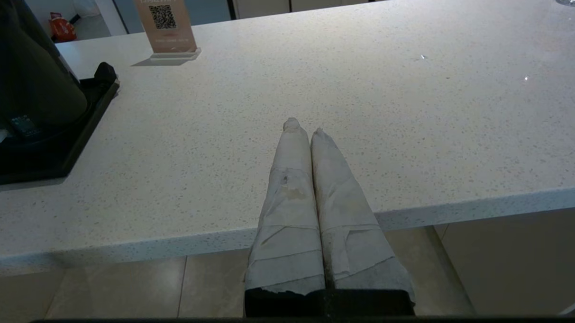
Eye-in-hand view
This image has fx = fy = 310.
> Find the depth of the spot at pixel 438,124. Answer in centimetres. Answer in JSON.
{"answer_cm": 40.3}
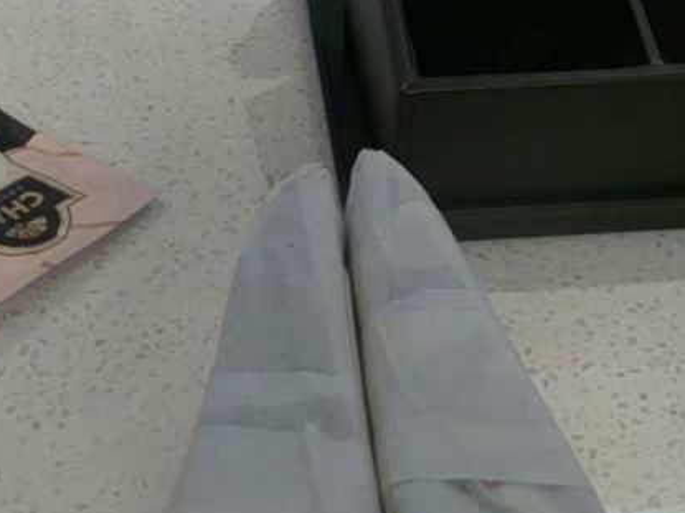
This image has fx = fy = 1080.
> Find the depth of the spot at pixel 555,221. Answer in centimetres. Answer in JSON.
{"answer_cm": 37.1}
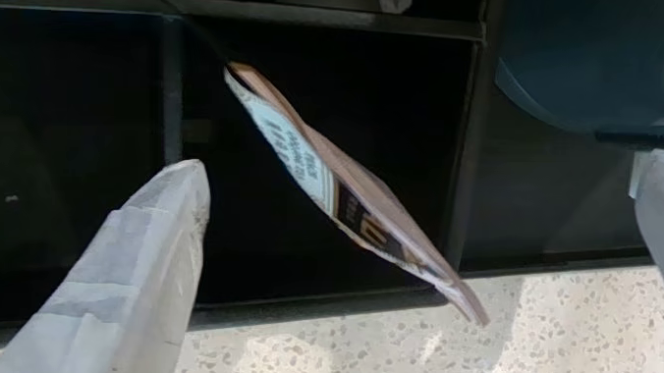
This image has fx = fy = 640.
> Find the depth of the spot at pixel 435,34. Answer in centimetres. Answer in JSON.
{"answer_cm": 15.8}
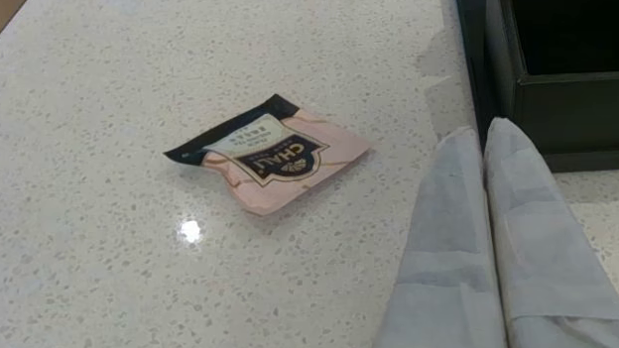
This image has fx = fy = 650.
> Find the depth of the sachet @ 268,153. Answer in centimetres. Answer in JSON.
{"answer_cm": 39.1}
